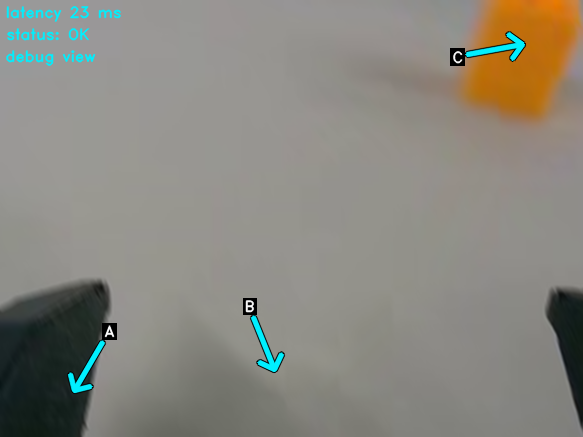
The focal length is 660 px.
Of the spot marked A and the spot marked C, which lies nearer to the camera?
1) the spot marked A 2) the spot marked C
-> 1) the spot marked A
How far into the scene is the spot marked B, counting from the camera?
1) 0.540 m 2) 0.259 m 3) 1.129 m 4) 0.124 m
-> 4) 0.124 m
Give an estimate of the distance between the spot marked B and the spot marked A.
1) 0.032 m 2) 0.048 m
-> 2) 0.048 m
